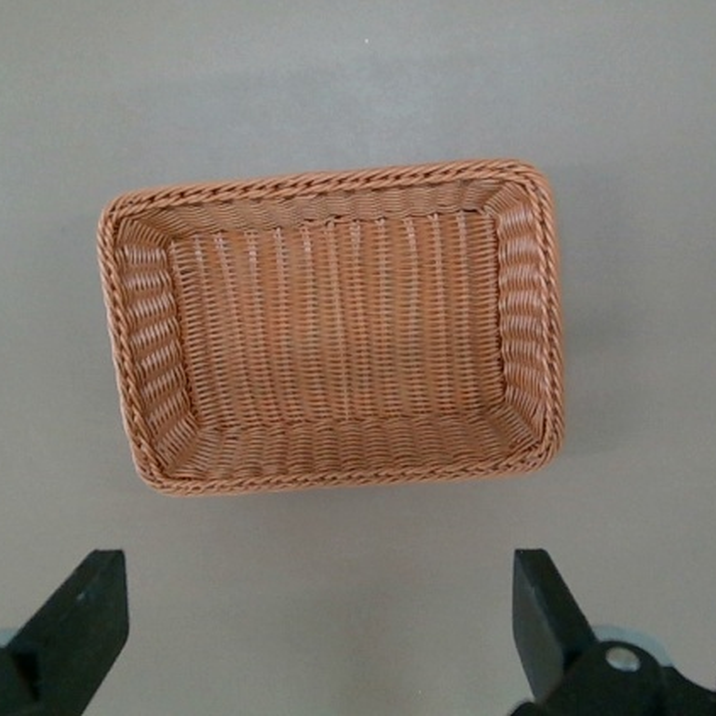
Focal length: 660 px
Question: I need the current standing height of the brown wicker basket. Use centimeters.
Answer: 5.8 cm

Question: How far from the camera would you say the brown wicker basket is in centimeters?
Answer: 55.6 cm

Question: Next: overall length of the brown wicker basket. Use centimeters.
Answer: 34.1 cm

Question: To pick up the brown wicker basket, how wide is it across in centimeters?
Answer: 24.2 cm

